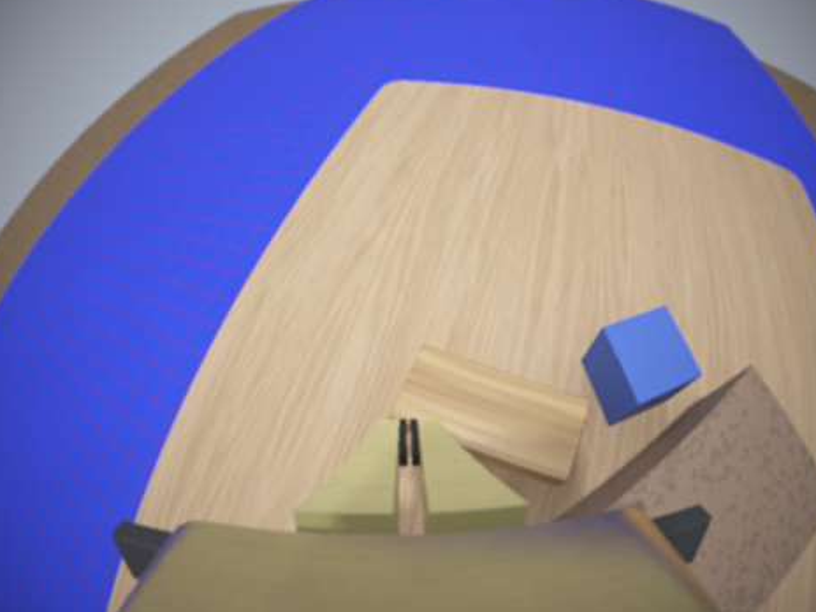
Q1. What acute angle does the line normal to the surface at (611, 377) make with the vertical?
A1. Approx. 90°.

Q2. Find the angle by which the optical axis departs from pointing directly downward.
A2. Approx. 32°.

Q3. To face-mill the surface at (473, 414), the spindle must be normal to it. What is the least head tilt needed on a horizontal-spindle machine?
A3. Approx. 90°.

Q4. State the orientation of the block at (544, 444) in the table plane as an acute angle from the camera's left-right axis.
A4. Approx. 24°.

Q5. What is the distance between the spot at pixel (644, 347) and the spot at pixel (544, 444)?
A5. Approx. 0.057 m.

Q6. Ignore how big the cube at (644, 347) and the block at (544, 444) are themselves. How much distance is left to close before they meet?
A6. Approx. 0.011 m.

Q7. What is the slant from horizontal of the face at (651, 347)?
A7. Approx. 0°.

